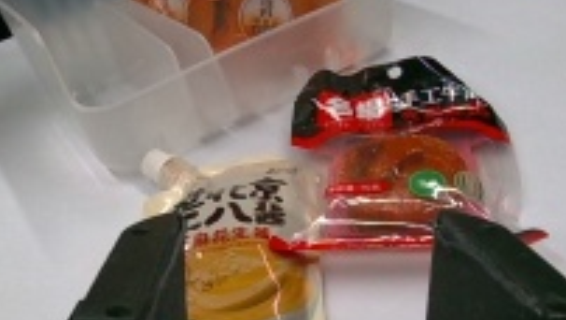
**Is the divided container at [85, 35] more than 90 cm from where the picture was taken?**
No

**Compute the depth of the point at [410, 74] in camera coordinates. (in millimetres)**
360 mm

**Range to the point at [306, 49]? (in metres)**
0.377 m

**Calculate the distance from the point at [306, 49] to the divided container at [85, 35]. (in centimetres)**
16.4 cm

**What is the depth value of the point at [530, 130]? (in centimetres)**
33.6 cm

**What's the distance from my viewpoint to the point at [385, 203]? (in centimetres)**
27.6 cm

